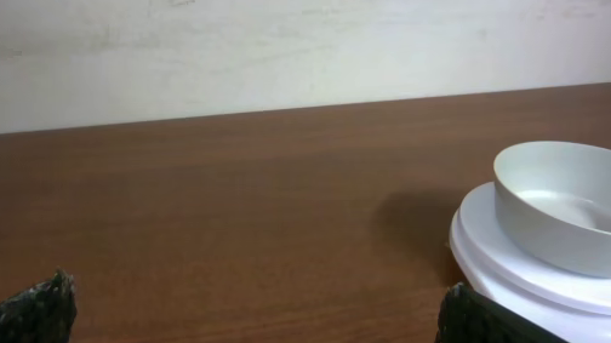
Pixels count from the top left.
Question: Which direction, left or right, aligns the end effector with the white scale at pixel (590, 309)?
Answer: right

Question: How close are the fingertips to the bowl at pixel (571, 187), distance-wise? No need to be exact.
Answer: 34 cm

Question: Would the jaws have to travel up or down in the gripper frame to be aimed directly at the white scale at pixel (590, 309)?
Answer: down

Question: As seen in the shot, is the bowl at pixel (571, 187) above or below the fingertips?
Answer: above

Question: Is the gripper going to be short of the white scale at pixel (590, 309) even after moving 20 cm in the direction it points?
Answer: no

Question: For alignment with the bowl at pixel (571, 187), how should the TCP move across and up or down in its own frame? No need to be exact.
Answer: 26 cm right, 9 cm down

